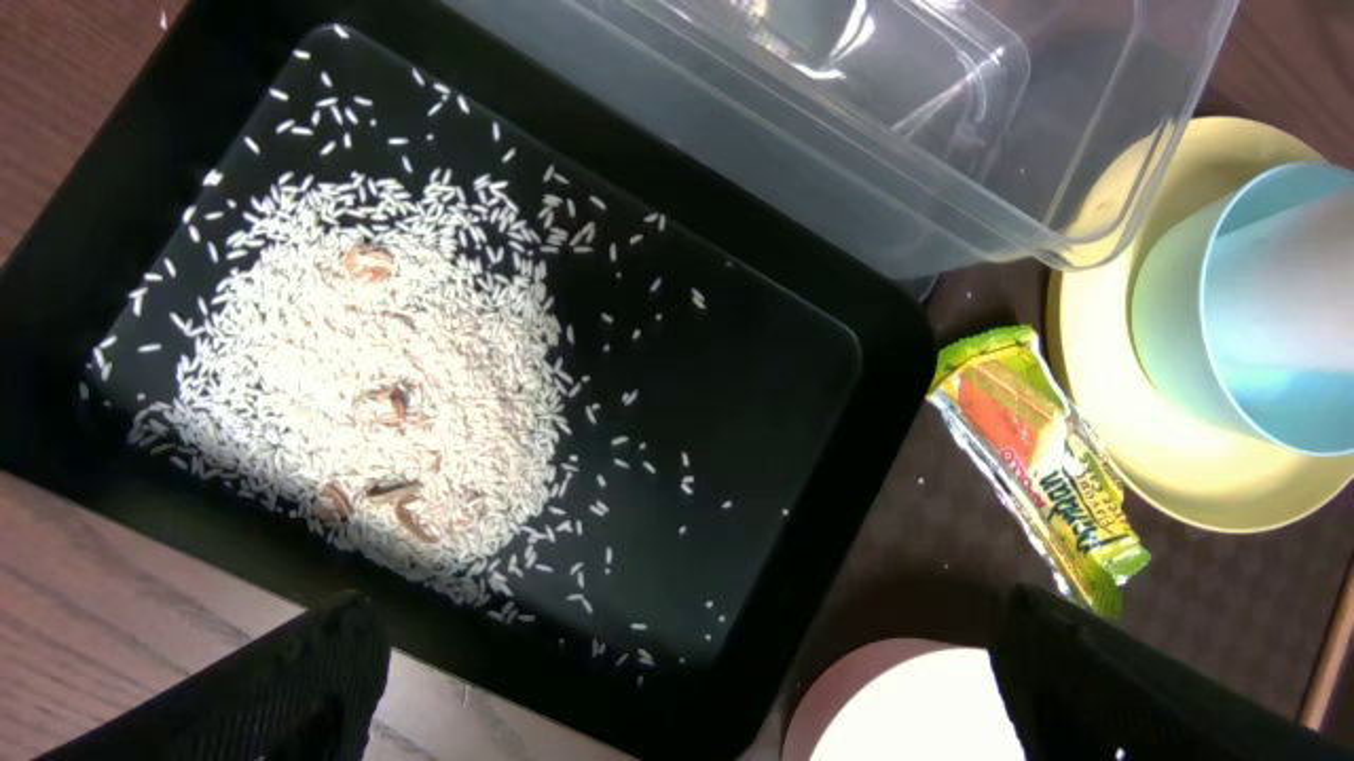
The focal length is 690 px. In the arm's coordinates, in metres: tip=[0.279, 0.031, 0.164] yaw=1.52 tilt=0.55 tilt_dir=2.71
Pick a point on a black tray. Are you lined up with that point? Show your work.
Black tray: at (783, 377)
Spot straight below the gripper: (578, 491)
Offset right in the picture ~ 0.082 m
Offset up in the picture ~ 0.045 m
Picture right, in the arm's axes = (cos(yaw), sin(yaw)) = (cos(1.52), sin(1.52)) = (0.051, 0.999)
Picture up, in the arm's axes = (-sin(yaw), cos(yaw)) = (-0.999, 0.051)
Move = offset right * picture right + offset up * picture up = 0.082 * (0.051, 0.999) + 0.045 * (-0.999, 0.051) = (-0.041, 0.084) m
New position = tip + move = (0.279, 0.031) + (-0.041, 0.084) = (0.238, 0.115) m
Length of the move = sqrt((-0.041)**2 + 0.084**2) = 0.093 m
Lined up (within 0.02 m)? 0.093 >= 0.02, so no
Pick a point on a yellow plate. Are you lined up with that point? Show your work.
Yellow plate: at (1219, 478)
Spot straight below the gripper: (578, 491)
Offset right in the picture ~ 0.295 m
Offset up in the picture ~ 0.002 m
Picture right, in the arm's axes = (cos(yaw), sin(yaw)) = (cos(1.52), sin(1.52)) = (0.051, 0.999)
Picture up, in the arm's axes = (-sin(yaw), cos(yaw)) = (-0.999, 0.051)
Move = offset right * picture right + offset up * picture up = 0.295 * (0.051, 0.999) + 0.002 * (-0.999, 0.051) = (0.013, 0.295) m
New position = tip + move = (0.279, 0.031) + (0.013, 0.295) = (0.292, 0.326) m
Length of the move = sqrt(0.013**2 + 0.295**2) = 0.295 m
Lined up (within 0.02 m)? 0.295 >= 0.02, so no
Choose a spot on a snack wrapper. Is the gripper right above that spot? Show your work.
Snack wrapper: at (1018, 425)
Spot straight below the gripper: (578, 491)
Offset right in the picture ~ 0.187 m
Offset up in the picture ~ 0.027 m
Picture right, in the arm's axes = (cos(yaw), sin(yaw)) = (cos(1.52), sin(1.52)) = (0.051, 0.999)
Picture up, in the arm's axes = (-sin(yaw), cos(yaw)) = (-0.999, 0.051)
Move = offset right * picture right + offset up * picture up = 0.187 * (0.051, 0.999) + 0.027 * (-0.999, 0.051) = (-0.017, 0.188) m
New position = tip + move = (0.279, 0.031) + (-0.017, 0.188) = (0.262, 0.219) m
Length of the move = sqrt((-0.017)**2 + 0.188**2) = 0.189 m
Lined up (within 0.02 m)? 0.189 >= 0.02, so no
